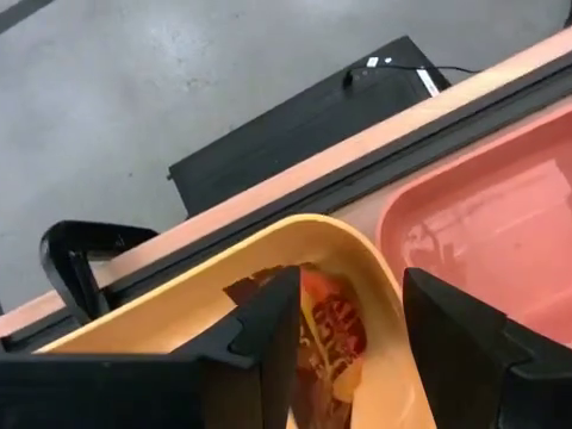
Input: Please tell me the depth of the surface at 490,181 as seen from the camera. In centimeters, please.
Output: 22.5
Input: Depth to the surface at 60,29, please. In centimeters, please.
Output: 144.9
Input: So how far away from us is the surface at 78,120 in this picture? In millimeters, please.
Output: 1375
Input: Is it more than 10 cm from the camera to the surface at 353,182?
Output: Yes
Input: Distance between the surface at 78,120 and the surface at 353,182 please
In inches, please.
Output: 55.3
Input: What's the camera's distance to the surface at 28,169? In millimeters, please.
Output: 1396
